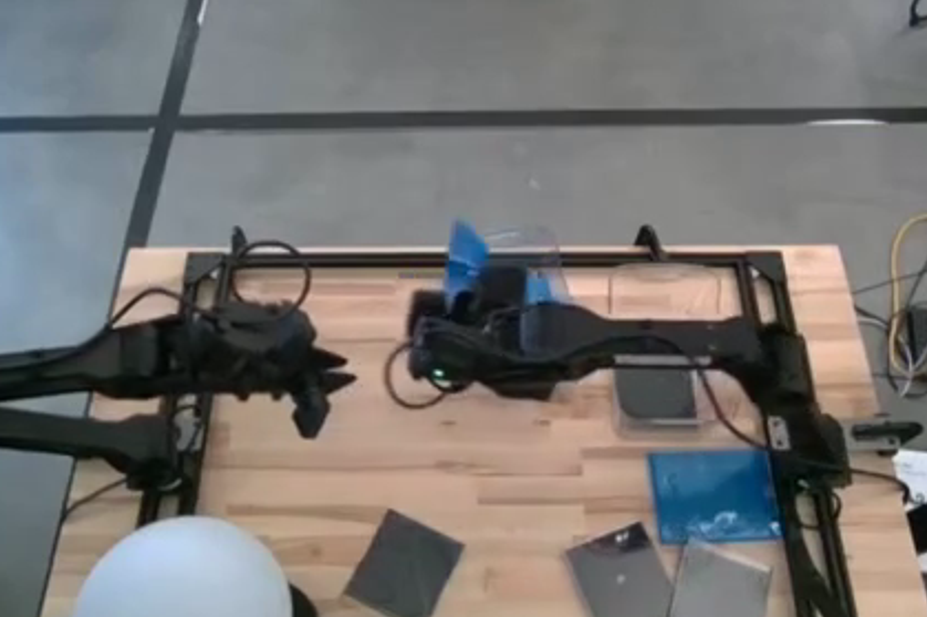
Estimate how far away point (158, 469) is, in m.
0.91
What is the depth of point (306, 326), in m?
0.79
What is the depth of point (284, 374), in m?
0.81
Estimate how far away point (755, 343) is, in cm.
66.4
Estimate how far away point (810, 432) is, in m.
0.82
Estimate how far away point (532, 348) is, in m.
0.67
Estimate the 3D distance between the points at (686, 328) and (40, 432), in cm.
72.8
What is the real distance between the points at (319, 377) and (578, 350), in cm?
31.8
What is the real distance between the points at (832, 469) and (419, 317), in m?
0.57
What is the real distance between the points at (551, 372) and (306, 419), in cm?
28.8
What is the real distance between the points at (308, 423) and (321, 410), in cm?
2.3
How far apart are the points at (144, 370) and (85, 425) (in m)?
0.23
